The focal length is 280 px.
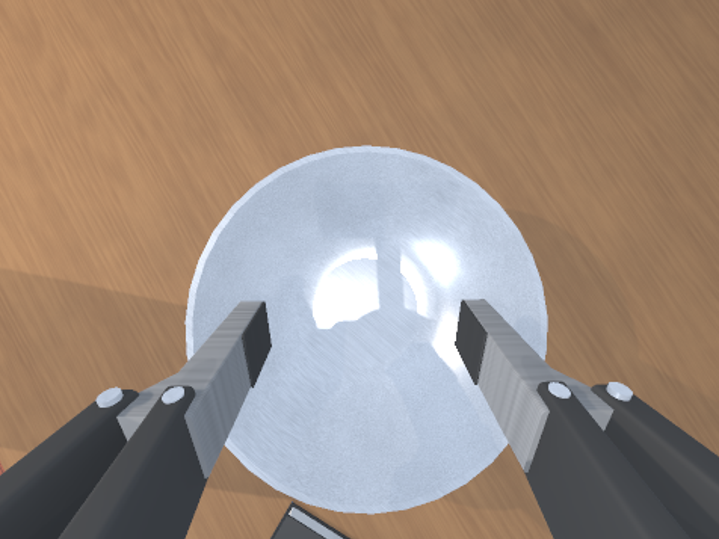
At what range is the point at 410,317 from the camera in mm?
175

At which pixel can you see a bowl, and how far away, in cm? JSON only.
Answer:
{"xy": [366, 325], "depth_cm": 17.4}

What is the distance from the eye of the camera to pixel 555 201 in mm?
185

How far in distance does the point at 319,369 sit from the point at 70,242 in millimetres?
178

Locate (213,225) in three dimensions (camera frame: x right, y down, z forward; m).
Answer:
(-0.094, -0.028, 0.181)

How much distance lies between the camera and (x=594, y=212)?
0.185 m

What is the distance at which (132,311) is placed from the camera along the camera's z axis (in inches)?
6.96

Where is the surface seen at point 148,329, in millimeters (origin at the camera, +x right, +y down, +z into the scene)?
(-131, 38, 176)

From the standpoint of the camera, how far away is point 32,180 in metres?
0.182

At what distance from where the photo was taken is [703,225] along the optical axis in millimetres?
185

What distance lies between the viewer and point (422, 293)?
0.175m

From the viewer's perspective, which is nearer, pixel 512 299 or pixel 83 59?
pixel 512 299

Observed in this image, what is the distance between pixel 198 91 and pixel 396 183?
0.506 ft

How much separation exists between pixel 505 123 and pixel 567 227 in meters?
0.082

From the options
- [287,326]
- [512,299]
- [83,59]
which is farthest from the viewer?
[83,59]

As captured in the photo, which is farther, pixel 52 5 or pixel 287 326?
pixel 52 5

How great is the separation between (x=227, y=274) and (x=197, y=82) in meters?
0.146

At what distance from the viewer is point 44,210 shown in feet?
0.593
